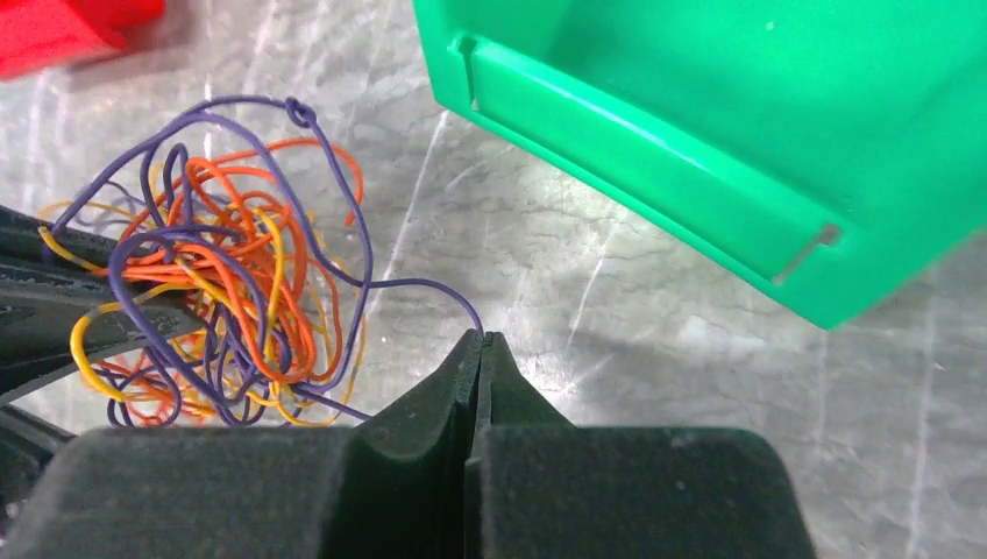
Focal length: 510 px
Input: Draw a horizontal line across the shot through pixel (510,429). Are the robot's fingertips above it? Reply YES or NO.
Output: YES.
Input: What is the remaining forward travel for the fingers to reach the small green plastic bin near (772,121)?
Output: Something like 39 millimetres.
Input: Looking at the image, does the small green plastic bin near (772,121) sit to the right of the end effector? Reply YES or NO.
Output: YES
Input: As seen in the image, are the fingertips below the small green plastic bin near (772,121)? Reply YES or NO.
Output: YES.
